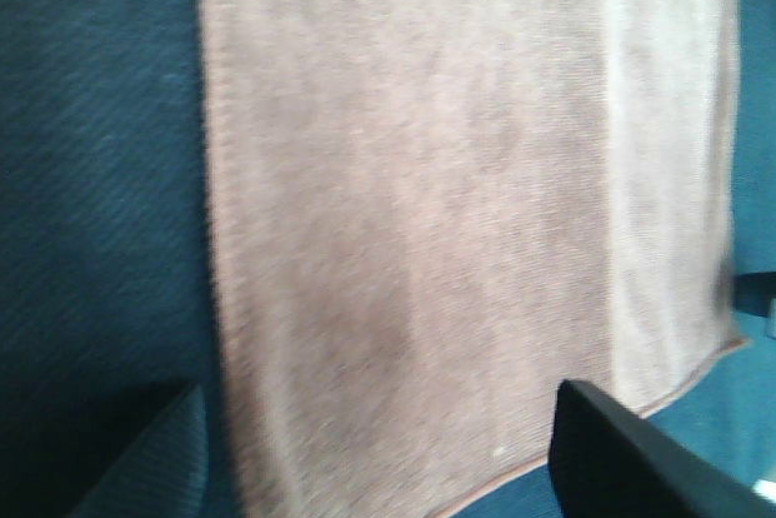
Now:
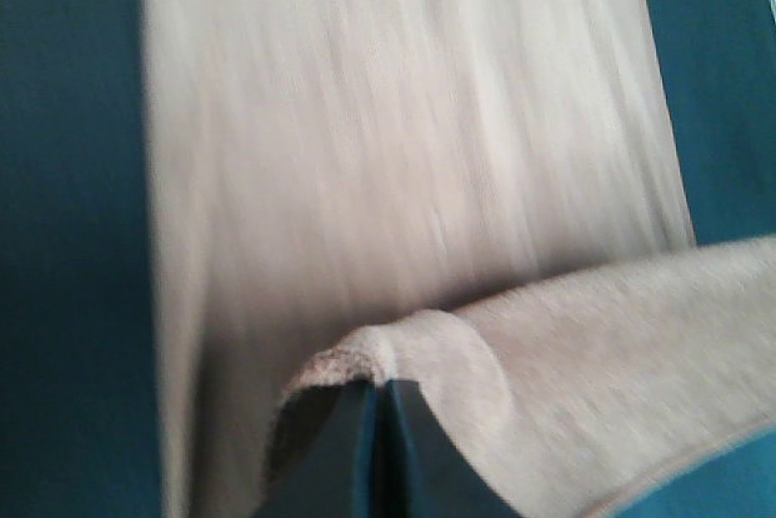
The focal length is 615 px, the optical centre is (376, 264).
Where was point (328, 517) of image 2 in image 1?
on the gripper
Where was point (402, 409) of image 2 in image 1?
on the gripper
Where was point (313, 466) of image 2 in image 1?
on the gripper
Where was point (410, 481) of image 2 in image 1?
on the gripper
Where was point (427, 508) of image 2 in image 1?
on the gripper
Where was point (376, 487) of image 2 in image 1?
on the gripper
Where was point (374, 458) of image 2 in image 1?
on the gripper
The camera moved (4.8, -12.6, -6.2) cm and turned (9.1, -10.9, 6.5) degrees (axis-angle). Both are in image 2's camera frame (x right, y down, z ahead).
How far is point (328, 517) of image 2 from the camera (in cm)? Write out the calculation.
Match in image 1: it moves with the camera, so can't triangulate
Estimated depth ≈ 7.3 cm
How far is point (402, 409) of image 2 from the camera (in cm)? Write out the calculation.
Match in image 1: it moves with the camera, so can't triangulate
Estimated depth ≈ 10.2 cm
